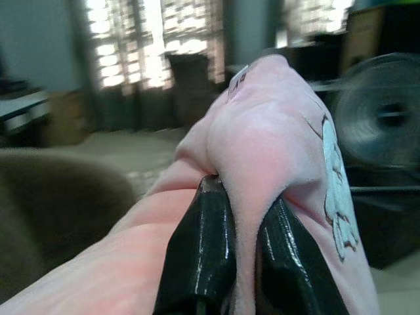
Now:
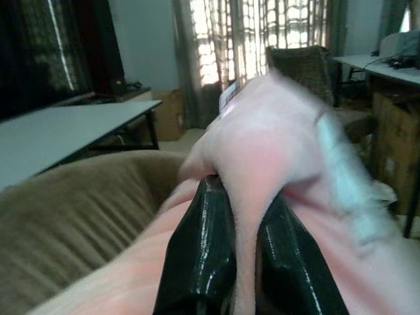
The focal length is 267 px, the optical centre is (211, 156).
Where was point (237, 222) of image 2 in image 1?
on the gripper
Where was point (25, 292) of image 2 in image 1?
out of view
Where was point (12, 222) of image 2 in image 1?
out of view
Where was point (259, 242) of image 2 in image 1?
on the gripper
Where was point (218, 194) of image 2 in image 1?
on the gripper
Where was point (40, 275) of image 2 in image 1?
out of view
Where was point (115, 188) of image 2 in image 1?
out of view
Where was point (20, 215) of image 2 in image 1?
out of view
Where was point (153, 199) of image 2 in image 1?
[18, 197]
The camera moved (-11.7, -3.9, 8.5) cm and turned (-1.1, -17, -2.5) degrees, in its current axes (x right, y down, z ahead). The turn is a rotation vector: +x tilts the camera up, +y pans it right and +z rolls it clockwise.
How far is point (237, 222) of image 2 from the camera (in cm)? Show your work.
Match in image 1: it moves with the camera, so can't triangulate
Depth ≈ 6.7 cm
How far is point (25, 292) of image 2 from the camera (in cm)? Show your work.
Match in image 1: out of view, so can't triangulate
Depth ≈ 40.7 cm
